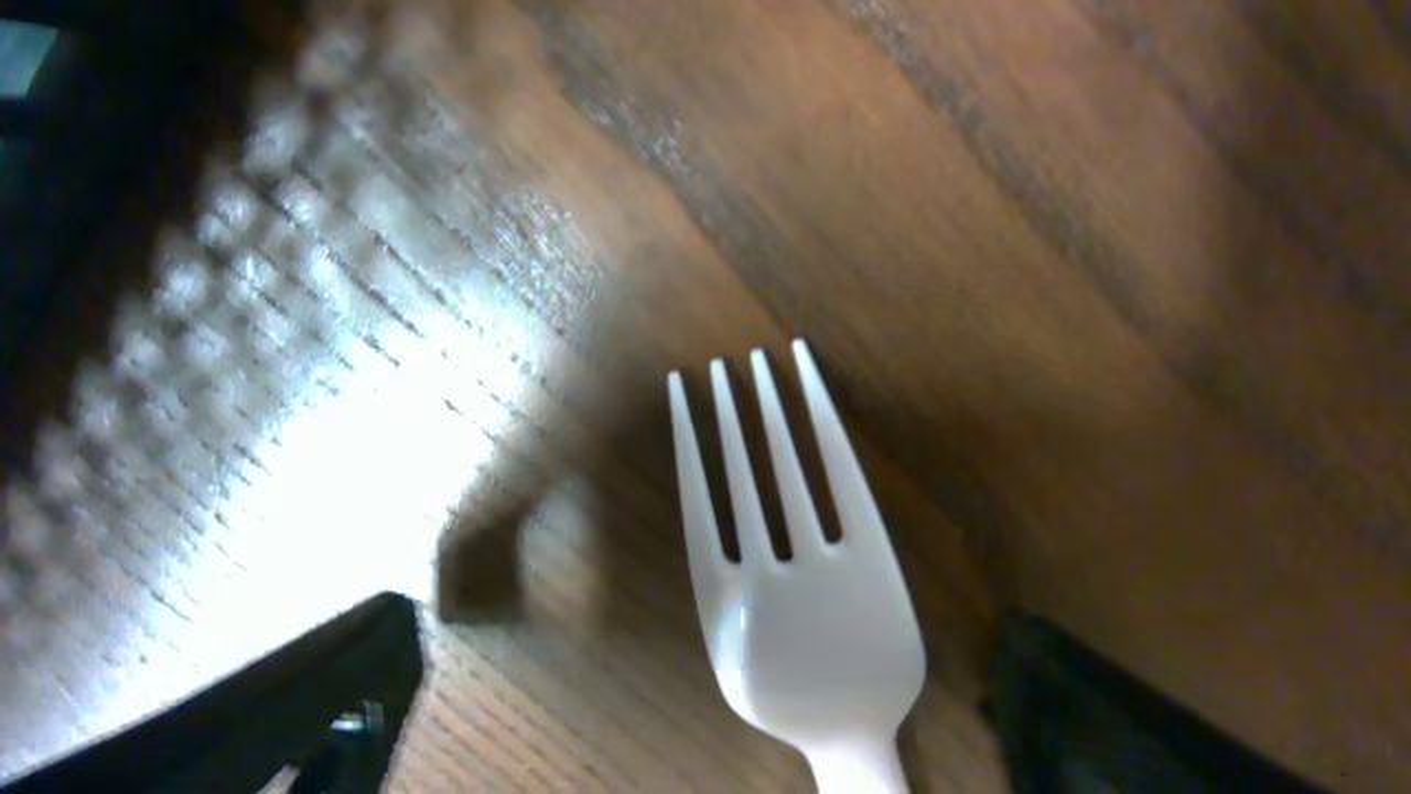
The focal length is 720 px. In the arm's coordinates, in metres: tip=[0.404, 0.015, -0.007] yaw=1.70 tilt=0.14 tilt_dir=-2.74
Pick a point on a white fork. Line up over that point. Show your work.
White fork: at (788, 585)
Spot straight below the gripper: (698, 638)
Error right in the picture ≈ 0.012 m
Error up in the picture ≈ 0.008 m
Picture right, in the arm's axes = (cos(yaw), sin(yaw)) = (cos(1.70), sin(1.70)) = (-0.129, 0.992)
Picture up, in the arm's axes = (-sin(yaw), cos(yaw)) = (-0.992, -0.129)
Move = error right × picture right + error up × picture up = 0.012 × (-0.129, 0.992) + 0.008 × (-0.992, -0.129) = (-0.009, 0.011) m
Goal = tip + move = (0.404, 0.015) + (-0.009, 0.011) = (0.395, 0.026) m
Length of the move = √((-0.009)² + 0.011²) = 0.014 m
Already lined up (within 0.02 m)? 0.014 < 0.02, so yes
